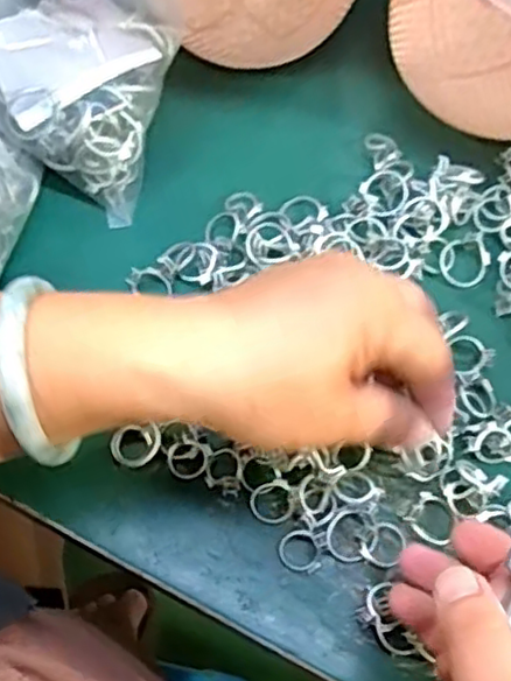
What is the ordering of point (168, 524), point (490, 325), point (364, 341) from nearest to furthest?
point (364, 341), point (168, 524), point (490, 325)

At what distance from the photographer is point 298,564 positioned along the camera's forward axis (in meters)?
0.31

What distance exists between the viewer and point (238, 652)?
0.99 meters

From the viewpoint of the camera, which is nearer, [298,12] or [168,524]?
[168,524]

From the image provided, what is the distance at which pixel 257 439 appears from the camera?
0.869ft

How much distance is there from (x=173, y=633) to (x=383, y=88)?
817 millimetres

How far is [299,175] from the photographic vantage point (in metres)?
0.42

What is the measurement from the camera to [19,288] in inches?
10.51

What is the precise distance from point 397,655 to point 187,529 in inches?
4.12

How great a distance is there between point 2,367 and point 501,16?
0.837 ft

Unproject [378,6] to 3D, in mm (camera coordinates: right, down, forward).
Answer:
(63, -168, 441)

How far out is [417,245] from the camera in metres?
0.39

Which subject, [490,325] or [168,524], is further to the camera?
[490,325]

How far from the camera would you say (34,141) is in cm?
38.6

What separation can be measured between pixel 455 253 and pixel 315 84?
12.7 centimetres

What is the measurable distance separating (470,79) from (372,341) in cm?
17.8

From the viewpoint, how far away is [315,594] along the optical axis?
30.6cm

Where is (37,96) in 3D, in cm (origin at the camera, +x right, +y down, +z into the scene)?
(-10.4, -11.1, 37.6)

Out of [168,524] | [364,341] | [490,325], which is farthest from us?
[490,325]

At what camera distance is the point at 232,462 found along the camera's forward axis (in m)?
0.33

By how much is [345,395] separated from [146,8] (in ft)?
0.75

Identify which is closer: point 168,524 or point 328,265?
point 328,265

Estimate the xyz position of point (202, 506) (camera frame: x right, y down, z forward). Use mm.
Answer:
(-24, 75, 324)
